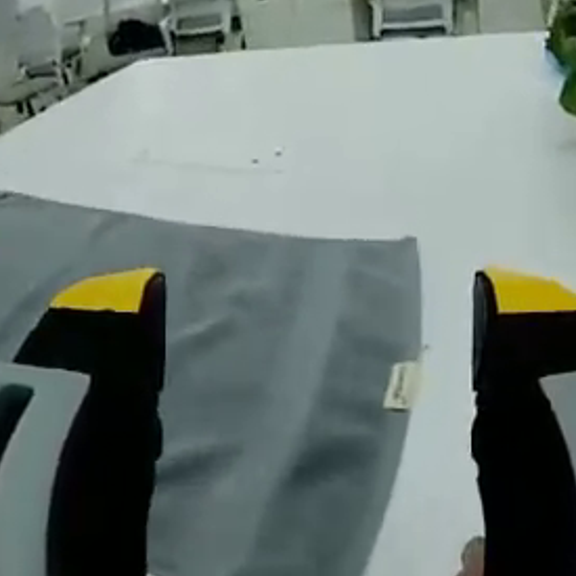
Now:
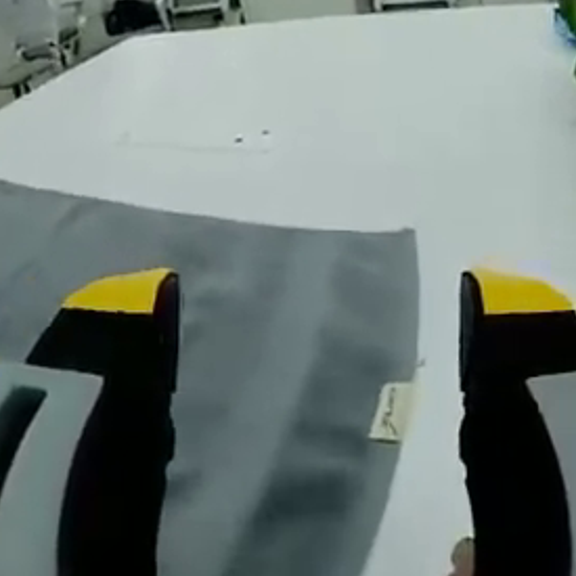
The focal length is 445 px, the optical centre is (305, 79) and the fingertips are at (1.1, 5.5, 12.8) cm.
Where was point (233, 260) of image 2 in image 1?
[259, 267]
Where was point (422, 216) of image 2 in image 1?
[421, 227]
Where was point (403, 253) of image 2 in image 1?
[406, 258]
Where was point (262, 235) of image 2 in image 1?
[282, 244]
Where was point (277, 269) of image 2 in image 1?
[297, 274]
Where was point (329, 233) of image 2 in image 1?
[341, 242]
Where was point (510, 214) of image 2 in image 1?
[499, 225]
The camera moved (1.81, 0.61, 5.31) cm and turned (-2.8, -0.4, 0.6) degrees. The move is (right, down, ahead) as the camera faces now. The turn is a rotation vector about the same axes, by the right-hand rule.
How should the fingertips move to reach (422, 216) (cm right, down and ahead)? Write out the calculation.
In image 1: (421, 227)
Lens distortion: too large to triangulate
Depth by eye ≈ 35.2 cm
Right of the camera ≈ 9.8 cm
Down from the camera ≈ 11.6 cm
Offset = (right, down, depth) − fingertips = (9.8, 11.6, 35.2) − (1.1, 5.5, 12.8) = (8.7, 6.1, 22.4) cm
Between the fingers? no
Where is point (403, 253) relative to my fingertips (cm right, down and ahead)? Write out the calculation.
In image 1: (406, 258)
Lens distortion: too large to triangulate
Depth by eye ≈ 31.7 cm
Right of the camera ≈ 7.5 cm
Down from the camera ≈ 13.4 cm
Offset = (right, down, depth) − fingertips = (7.5, 13.4, 31.7) − (1.1, 5.5, 12.8) = (6.4, 7.9, 18.9) cm
Between the fingers? no
